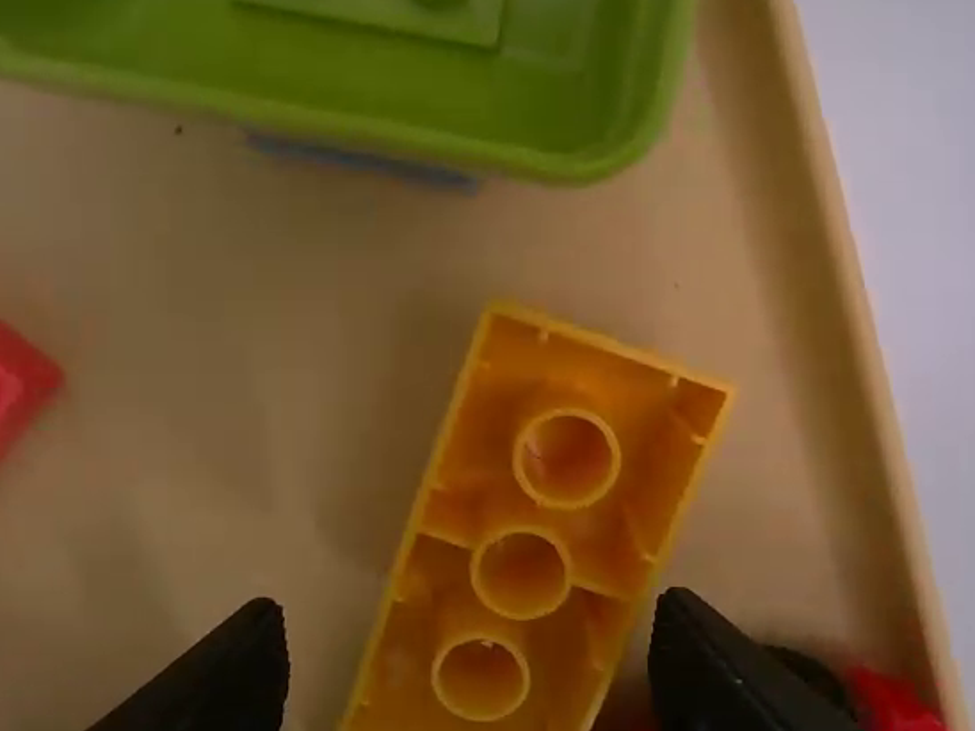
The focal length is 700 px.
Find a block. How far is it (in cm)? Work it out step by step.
Position in the image: (577, 440)
Edge pixels: (410, 518), (639, 601)
Size in the image = √((639 − 410)² + (601 − 518)²) = 244 px
Real size ≈ 3.2 cm
Distance = focal length × real size ÷ size in the image = 700 × 3.2 ÷ 244 = 9.2 cm
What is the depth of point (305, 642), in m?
0.120
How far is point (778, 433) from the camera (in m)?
0.107
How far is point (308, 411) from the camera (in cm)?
11.1
